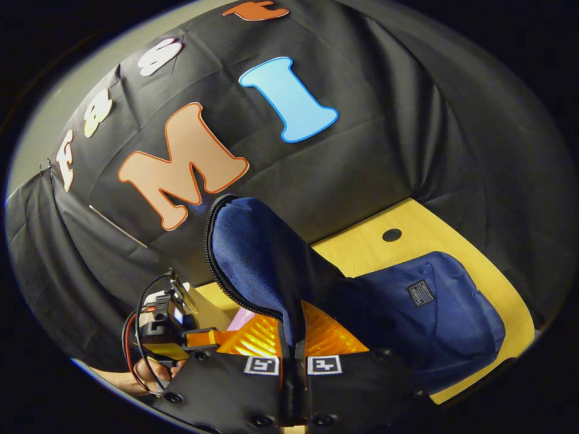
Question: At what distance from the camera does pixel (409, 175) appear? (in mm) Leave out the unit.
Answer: 465

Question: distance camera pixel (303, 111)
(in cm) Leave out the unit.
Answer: 38.8

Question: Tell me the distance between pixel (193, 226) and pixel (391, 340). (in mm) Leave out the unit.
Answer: 592

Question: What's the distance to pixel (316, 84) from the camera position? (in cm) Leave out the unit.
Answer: 35.1

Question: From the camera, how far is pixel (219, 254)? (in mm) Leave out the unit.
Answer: 106

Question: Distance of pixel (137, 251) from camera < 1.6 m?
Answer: Yes

